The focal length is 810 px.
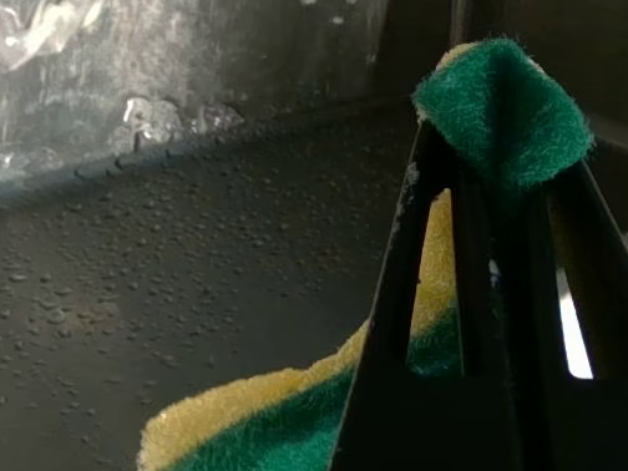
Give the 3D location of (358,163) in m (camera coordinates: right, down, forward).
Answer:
(0.025, -0.040, 0.449)

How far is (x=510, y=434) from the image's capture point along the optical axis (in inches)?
3.09

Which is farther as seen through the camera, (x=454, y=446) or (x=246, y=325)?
(x=246, y=325)

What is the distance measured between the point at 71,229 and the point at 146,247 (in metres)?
0.036

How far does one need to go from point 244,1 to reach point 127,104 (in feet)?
0.278

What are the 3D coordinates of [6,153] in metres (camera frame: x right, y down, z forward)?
(-0.138, -0.038, 0.388)

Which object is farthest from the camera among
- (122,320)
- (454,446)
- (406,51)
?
(406,51)

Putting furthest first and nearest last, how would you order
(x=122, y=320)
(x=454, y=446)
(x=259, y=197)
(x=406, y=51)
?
(x=406, y=51) > (x=259, y=197) > (x=122, y=320) > (x=454, y=446)

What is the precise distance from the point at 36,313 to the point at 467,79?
25.7cm

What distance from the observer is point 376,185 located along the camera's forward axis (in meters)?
0.433

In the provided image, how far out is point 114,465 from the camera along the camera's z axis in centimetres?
26.8

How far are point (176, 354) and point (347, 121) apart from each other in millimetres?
223

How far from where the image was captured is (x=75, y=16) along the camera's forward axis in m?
0.386

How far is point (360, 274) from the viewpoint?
36.6cm

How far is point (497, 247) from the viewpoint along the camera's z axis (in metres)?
0.102

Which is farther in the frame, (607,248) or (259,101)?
(259,101)

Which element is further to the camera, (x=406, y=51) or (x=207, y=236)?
(x=406, y=51)

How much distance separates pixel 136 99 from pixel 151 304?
0.128 meters

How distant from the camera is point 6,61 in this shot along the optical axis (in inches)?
14.72

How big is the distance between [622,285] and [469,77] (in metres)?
0.037

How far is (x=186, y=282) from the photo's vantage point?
35.2 cm

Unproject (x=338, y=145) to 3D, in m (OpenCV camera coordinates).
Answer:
(0.014, -0.052, 0.467)

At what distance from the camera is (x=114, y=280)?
349 mm
